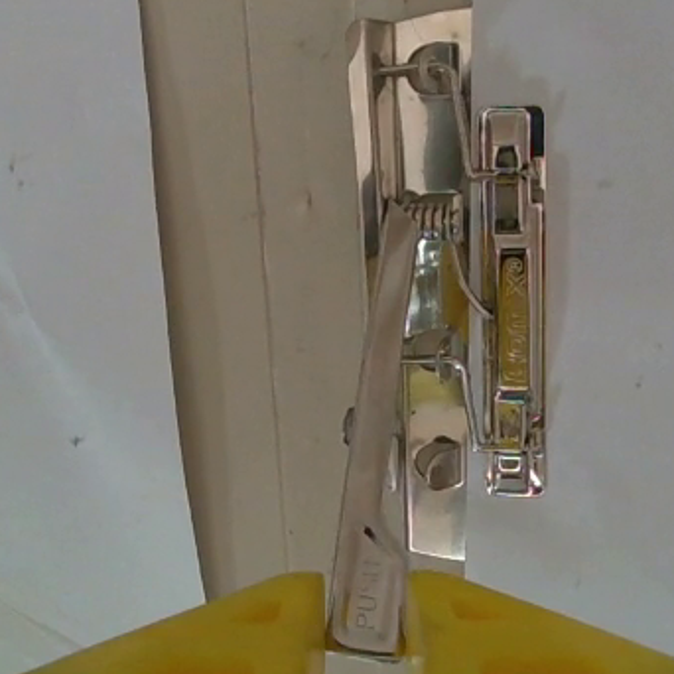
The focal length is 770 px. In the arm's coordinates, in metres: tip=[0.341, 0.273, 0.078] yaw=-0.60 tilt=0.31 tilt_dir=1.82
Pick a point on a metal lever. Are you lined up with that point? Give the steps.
Metal lever: pixel (377, 404)
Going straight down, the gripper lands at: (367, 608)
Error right in the image ≈ -0.003 m
Error up in the image ≈ 0.019 m
Image right, in the arm's axes = (cos(yaw), sin(yaw)) = (cos(-0.60), sin(-0.60)) = (0.825, -0.565)
Image up, in the arm's axes = (-sin(yaw), cos(yaw)) = (0.565, 0.825)
Move = error right × image right + error up × image up = -0.003 × (0.825, -0.565) + 0.019 × (0.565, 0.825) = (0.008, 0.017) m
Goal = tip + move = (0.341, 0.273) + (0.008, 0.017) = (0.349, 0.290) m
Length of the move = √(0.008² + 0.017²) = 0.019 m
Lined up (within 0.02 m)? 0.019 < 0.02, so yes
